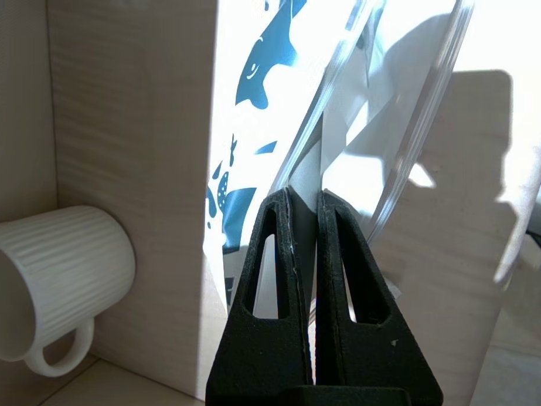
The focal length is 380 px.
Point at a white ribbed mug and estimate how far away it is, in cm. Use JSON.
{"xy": [38, 270], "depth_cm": 23.8}
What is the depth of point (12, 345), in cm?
26.2
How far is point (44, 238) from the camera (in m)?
0.255
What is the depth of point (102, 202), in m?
0.315
